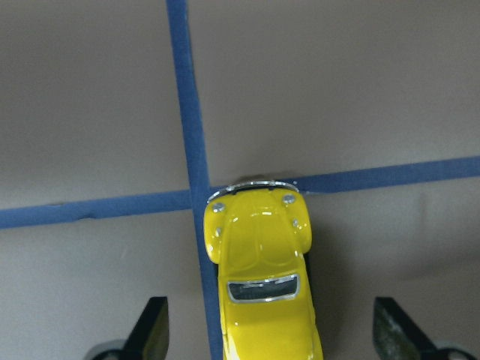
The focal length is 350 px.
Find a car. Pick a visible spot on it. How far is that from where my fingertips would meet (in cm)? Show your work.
Where the fingertips would meet: at (268, 306), depth ≈ 16.0 cm
Car: at (257, 230), depth ≈ 14.8 cm
Ahead = object depth - fingertip depth = 14.8 - 16.0 = -1.2 cm
Right of the fingertips ≈ -0.6 cm
Down from the fingertips ≈ -3.6 cm
Distance = sqrt(ahead^2 + right^2 + down^2) = sqrt((-1.2)^2 + (-0.6)^2 + (-3.6)^2) = 3.8 cm
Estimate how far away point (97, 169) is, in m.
0.175
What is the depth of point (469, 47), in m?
0.165
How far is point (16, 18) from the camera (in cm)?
16.8
